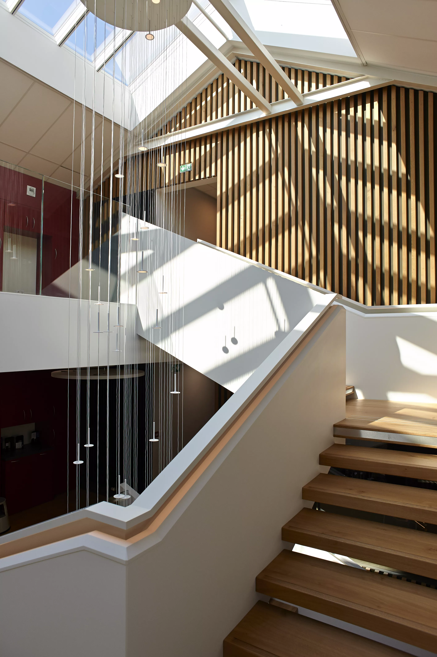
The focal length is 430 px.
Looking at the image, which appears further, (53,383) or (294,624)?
(53,383)

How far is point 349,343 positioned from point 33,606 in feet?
13.8

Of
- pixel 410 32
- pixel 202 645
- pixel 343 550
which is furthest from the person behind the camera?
pixel 410 32

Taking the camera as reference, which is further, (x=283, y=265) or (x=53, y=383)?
(x=53, y=383)

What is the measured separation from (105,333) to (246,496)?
398cm

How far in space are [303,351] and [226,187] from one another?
495 cm

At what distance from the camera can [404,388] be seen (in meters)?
4.77

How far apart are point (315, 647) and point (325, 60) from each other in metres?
6.43

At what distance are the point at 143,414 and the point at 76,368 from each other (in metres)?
1.31

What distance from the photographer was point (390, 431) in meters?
3.08

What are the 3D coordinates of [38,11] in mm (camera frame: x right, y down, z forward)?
(-2592, -4581, 6172)

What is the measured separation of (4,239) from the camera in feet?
16.5

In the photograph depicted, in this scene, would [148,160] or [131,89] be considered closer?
[131,89]

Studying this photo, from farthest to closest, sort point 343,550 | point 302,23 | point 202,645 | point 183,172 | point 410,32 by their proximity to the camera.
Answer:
point 183,172 > point 302,23 > point 410,32 > point 343,550 > point 202,645

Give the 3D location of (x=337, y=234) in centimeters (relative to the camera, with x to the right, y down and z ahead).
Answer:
(162, -128, 586)

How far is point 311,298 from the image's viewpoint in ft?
14.6

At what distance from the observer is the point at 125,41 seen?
4547 millimetres

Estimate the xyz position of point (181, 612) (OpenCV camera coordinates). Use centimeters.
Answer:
(-14, 112, 168)

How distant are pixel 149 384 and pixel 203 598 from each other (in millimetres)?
5061

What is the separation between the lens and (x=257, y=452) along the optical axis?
7.39 feet

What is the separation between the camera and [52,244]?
219 inches

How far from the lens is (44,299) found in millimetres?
5215

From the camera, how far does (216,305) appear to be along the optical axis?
5.20 m
